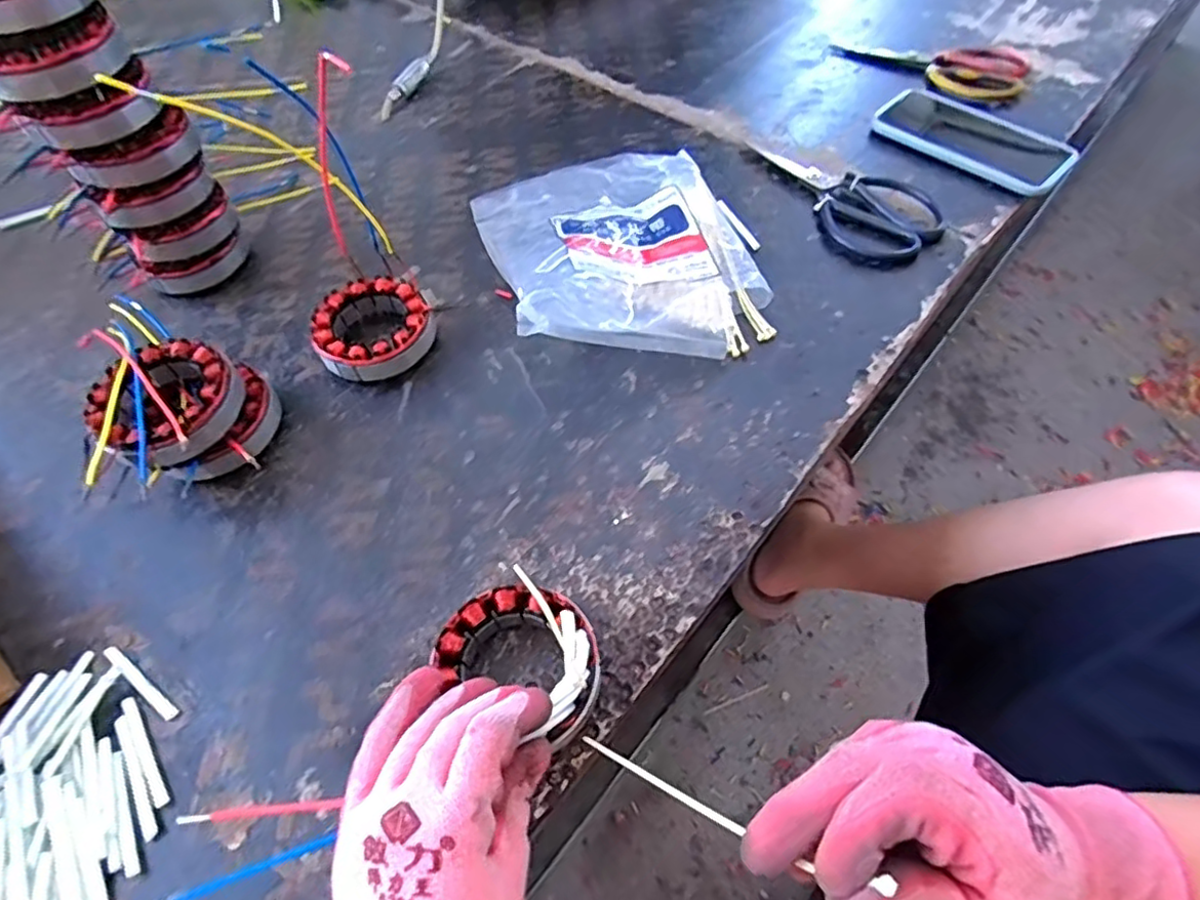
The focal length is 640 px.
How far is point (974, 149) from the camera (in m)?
0.59
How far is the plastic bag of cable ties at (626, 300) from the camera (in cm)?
51.2
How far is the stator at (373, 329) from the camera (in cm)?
48.9
